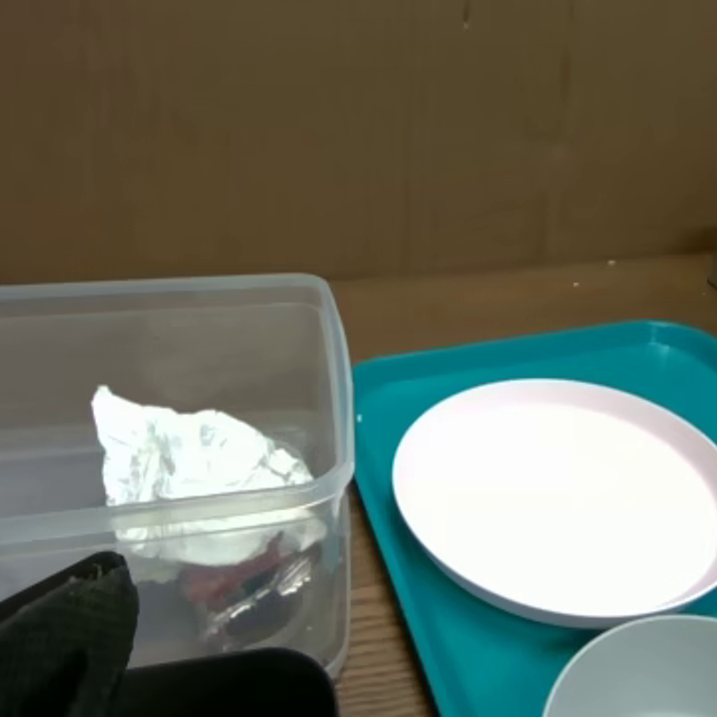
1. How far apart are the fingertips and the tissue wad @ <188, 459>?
~0.224 m.
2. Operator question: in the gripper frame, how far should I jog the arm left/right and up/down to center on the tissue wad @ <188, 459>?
0.115 m to the left, 0.093 m down.
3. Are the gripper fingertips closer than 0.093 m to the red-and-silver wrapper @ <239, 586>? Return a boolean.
False
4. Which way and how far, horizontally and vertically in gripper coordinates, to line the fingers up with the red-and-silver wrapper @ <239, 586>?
0.072 m to the left, 0.098 m down.
